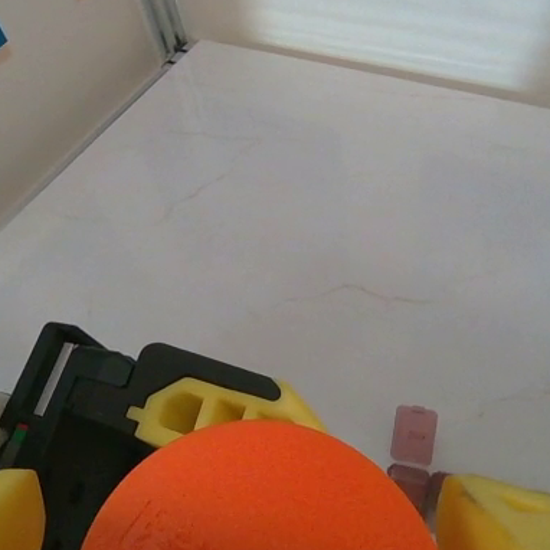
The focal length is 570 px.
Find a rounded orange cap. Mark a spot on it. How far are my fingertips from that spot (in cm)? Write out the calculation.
Where the fingertips would meet: pixel (239, 500), depth ≈ 9.4 cm
Rounded orange cap: pixel (264, 543), depth ≈ 7.1 cm
Forward = object depth − fingertip depth = 7.1 − 9.4 = -2.3 cm
Right of the fingertips ≈ 0.3 cm
Down from the fingertips ≈ -0.3 cm
Total distance = √(forward² + right² + down²) = √((-2.3)² + 0.3² + (-0.3)²) = 2.3 cm
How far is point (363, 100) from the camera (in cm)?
65.9
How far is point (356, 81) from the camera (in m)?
0.68
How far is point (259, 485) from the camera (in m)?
0.07
